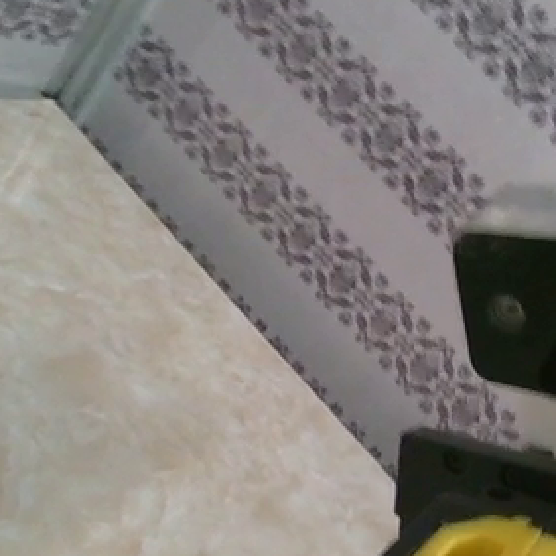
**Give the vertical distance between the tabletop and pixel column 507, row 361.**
32.1 centimetres

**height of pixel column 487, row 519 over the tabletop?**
30.1 centimetres

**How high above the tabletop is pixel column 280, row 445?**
0.0 centimetres

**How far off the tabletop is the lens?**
38.0 centimetres

